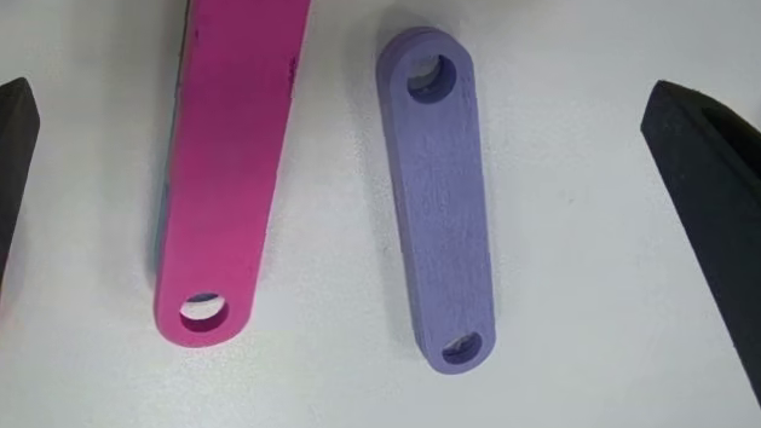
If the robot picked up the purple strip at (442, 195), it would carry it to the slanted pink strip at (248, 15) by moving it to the left in the frame.
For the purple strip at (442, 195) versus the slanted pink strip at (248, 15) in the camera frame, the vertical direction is down.
